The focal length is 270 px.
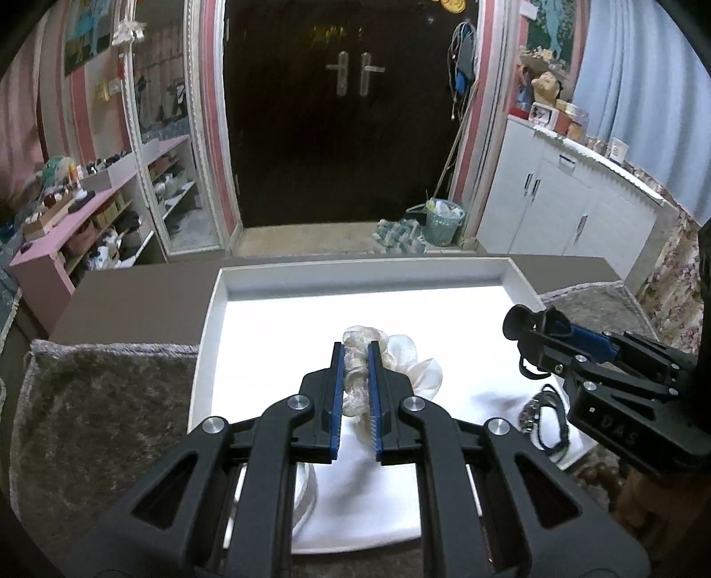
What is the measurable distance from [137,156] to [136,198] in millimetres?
233

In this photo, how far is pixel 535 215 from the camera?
3.555 ft

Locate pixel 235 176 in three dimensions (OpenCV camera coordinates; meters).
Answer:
(-0.741, -0.663, 1.489)

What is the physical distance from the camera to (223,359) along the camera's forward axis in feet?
0.69

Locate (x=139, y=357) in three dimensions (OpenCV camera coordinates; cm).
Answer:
(-20.7, 7.0, 19.7)

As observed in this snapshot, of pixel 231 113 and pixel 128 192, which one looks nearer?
pixel 128 192

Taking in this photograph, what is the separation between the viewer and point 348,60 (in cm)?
111.2

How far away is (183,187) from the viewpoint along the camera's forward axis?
5.422 feet

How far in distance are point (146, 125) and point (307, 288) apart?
1754 mm

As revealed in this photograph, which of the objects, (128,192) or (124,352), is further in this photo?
(128,192)

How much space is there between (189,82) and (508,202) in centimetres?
169.4

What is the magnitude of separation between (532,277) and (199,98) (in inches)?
54.90

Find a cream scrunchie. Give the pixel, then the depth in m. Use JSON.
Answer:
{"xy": [402, 362], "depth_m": 0.146}

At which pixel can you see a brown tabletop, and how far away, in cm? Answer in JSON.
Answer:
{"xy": [133, 293], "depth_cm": 26.1}

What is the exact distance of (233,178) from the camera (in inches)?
58.01

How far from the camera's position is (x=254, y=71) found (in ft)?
3.52

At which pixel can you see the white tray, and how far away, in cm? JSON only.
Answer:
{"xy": [355, 273], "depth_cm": 27.6}

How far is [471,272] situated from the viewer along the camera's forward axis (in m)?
0.30

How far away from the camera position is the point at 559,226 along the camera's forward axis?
0.94m

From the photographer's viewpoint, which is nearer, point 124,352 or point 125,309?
point 124,352
